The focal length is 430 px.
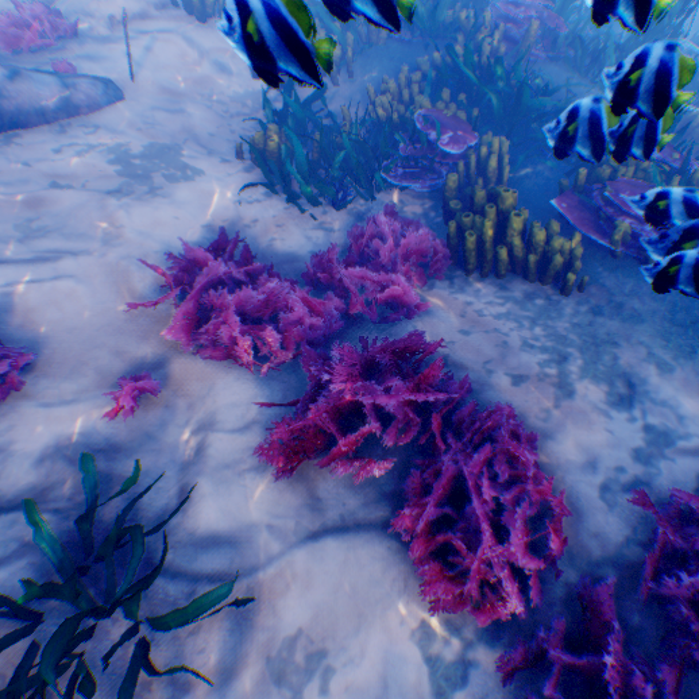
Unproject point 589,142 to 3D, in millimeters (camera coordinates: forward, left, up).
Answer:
(3182, -1842, 1590)

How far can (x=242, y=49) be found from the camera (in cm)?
221

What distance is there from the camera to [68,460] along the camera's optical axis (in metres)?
3.60

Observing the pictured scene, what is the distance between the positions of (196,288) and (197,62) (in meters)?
6.03

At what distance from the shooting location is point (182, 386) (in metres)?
4.01

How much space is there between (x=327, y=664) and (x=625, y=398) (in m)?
3.12

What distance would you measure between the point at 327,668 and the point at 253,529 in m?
1.03

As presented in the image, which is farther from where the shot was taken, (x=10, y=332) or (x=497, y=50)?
(x=497, y=50)

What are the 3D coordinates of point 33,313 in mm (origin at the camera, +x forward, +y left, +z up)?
(4425, 3107, 359)

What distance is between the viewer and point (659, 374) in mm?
3839

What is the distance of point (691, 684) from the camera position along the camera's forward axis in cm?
247

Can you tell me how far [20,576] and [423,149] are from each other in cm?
619

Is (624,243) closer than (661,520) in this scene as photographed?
No

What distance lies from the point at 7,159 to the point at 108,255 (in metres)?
2.37

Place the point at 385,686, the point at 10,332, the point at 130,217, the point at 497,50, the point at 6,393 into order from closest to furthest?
1. the point at 385,686
2. the point at 6,393
3. the point at 10,332
4. the point at 130,217
5. the point at 497,50

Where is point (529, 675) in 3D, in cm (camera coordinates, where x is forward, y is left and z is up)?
(259, -109, -195)

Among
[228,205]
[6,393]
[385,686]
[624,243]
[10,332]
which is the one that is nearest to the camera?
[385,686]

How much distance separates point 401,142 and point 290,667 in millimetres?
6089

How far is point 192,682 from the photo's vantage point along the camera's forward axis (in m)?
2.79

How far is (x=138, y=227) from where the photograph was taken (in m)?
5.31

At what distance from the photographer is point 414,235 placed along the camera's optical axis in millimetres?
4891

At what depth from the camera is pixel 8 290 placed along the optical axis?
457 centimetres
